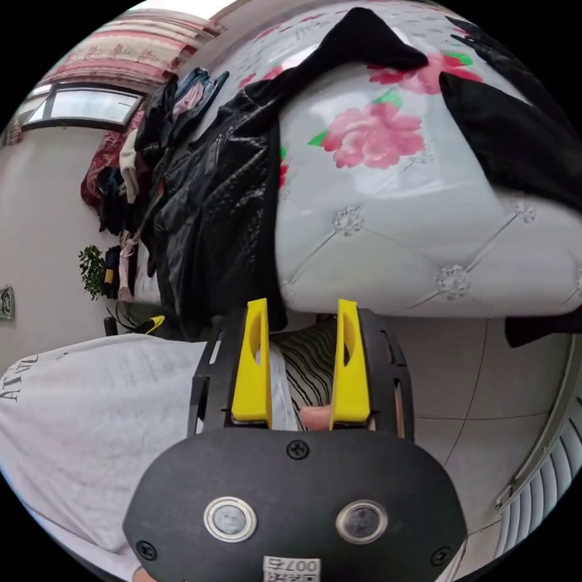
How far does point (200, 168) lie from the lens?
357mm

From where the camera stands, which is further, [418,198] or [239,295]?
[239,295]

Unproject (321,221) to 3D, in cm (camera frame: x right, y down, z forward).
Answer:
(3.2, -7.3, 18.7)

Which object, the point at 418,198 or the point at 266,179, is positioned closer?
the point at 418,198

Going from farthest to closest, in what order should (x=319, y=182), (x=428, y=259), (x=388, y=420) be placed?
(x=319, y=182) > (x=428, y=259) > (x=388, y=420)

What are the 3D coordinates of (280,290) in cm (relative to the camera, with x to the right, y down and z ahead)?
(-1.2, -0.1, 22.3)

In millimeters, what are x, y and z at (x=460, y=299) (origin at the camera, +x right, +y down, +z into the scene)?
(140, 4, 117)

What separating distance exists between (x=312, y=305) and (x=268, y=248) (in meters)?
0.087

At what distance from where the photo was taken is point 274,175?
0.749ft

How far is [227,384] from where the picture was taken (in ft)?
0.218

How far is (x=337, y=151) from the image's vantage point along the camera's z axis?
183 millimetres

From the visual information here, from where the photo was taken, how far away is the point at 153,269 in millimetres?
561

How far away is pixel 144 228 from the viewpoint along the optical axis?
1.809 feet

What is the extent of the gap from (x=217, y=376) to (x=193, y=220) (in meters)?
0.361

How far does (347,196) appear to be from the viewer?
6.76 inches

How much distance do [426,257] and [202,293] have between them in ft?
1.081

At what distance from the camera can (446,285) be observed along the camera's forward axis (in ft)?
0.404

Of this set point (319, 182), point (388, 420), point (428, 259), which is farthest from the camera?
point (319, 182)

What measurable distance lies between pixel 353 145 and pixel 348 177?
4.8 cm

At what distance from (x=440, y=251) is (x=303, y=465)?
16.7cm

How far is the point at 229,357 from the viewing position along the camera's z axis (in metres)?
0.078

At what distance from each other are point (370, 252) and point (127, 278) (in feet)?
3.938

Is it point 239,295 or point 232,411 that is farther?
point 239,295
